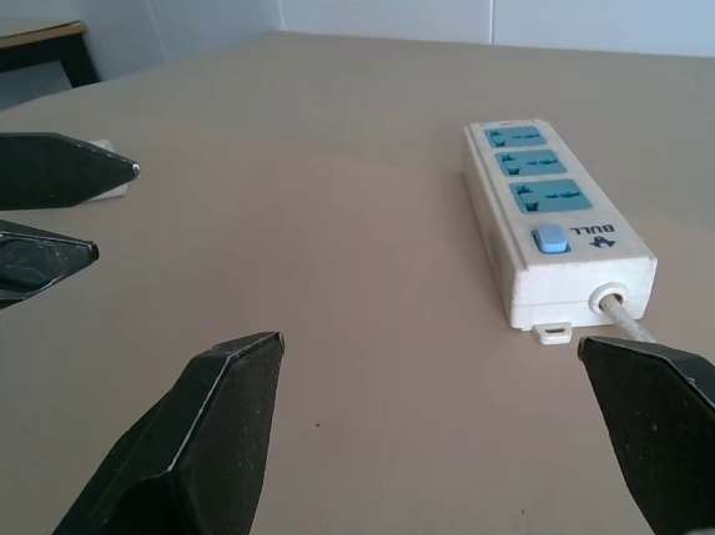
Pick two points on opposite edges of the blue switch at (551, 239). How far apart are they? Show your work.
True size ~ 1.4 cm
Endpoints: (534, 239), (567, 239)
Apparent size = 567 - 534 = 33 px
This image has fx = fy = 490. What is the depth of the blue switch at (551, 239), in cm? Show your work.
Depth = focal length * true size / apparent size = 490 * 1.4 / 33 = 20.8 cm
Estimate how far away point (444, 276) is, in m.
0.28
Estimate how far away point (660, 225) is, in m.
0.30
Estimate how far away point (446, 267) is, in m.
0.28
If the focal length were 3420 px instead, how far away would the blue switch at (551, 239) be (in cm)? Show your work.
Depth = focal length * true size / apparent size = 3420 * 1.4 / 33 = 145.1 cm
